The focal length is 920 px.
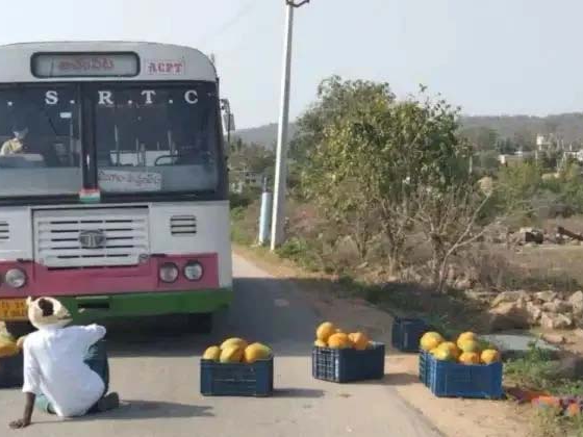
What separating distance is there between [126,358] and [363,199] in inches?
342

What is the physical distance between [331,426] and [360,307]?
678 cm

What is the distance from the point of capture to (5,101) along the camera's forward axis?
31.3ft

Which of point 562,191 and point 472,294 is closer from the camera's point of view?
point 472,294

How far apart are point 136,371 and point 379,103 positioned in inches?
378

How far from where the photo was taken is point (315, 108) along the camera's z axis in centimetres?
3521

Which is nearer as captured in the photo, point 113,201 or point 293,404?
point 293,404

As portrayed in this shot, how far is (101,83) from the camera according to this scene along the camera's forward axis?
9.65m

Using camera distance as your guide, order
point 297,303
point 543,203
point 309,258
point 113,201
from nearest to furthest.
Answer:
1. point 113,201
2. point 297,303
3. point 309,258
4. point 543,203

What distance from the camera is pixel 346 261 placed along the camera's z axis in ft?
65.9

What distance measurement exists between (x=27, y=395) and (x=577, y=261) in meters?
20.9

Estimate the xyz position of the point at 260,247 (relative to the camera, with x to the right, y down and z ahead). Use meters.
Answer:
(-0.91, 0.85, 27.23)

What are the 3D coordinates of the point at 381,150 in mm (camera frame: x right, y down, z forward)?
(1634, -1237, 16698)

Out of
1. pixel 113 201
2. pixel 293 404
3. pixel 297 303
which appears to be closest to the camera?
pixel 293 404

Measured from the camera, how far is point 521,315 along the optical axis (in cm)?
1193

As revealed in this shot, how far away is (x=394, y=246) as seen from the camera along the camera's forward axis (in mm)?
17304

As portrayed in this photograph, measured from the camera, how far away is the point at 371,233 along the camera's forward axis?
19.2 meters

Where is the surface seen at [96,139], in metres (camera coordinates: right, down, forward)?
(-2.02, -0.81, 9.54)

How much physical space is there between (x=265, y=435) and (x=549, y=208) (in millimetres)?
45440

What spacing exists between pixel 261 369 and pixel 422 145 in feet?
30.3

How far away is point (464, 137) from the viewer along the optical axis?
17.2 m

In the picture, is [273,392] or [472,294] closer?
[273,392]

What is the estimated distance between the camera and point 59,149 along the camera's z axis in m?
9.52
